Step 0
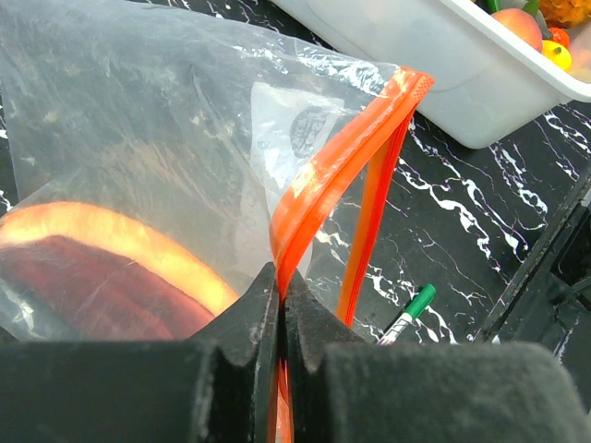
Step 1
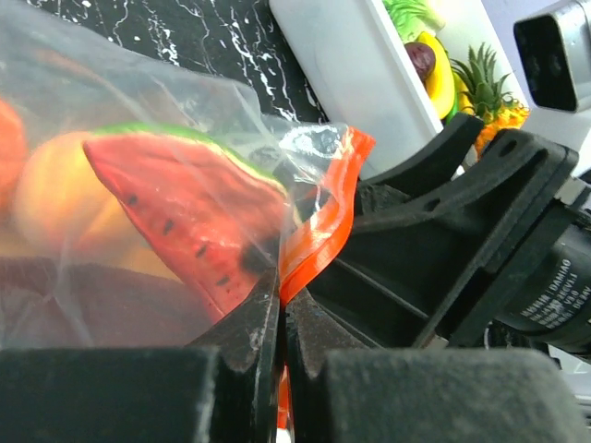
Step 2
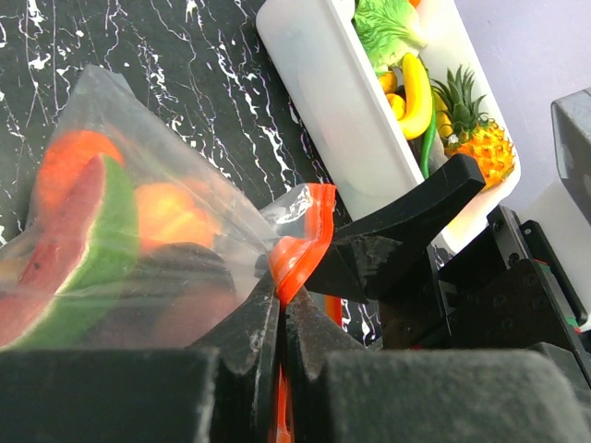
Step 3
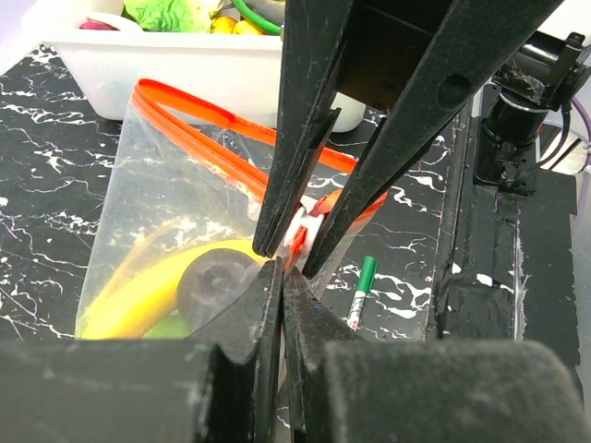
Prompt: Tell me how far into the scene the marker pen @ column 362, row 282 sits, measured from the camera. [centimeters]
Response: 39.8

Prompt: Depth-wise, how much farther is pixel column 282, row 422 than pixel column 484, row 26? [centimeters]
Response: 22.8

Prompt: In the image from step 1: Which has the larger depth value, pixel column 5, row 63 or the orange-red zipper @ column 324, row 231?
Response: pixel column 5, row 63

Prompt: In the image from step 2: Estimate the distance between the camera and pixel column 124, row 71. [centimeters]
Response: 40.4

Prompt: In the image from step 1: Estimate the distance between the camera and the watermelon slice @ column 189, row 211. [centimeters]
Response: 15.8

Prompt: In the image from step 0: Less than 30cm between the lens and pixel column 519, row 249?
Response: no

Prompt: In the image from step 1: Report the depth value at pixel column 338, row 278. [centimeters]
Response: 16.5

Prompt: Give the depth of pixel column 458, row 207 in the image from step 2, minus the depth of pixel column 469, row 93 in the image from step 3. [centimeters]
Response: 7.9

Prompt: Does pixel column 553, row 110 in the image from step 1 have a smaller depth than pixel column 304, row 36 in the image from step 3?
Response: no

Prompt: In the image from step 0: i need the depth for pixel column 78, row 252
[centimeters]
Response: 26.3

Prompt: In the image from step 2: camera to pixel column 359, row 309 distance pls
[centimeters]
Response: 56.0

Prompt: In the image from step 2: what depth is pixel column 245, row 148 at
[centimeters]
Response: 48.9

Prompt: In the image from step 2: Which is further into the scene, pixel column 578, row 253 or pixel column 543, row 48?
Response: pixel column 543, row 48

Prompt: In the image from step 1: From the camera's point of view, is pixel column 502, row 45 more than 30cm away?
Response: yes

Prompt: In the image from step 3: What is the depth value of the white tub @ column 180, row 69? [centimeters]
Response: 45.2

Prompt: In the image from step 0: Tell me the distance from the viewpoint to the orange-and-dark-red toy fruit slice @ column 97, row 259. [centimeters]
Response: 26.1

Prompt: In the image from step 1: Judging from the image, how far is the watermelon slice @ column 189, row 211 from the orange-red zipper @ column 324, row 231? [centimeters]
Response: 6.2

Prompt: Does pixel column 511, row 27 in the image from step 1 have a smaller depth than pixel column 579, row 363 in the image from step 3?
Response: no

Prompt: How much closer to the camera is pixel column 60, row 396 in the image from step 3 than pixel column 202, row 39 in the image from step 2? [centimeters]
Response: 44.8

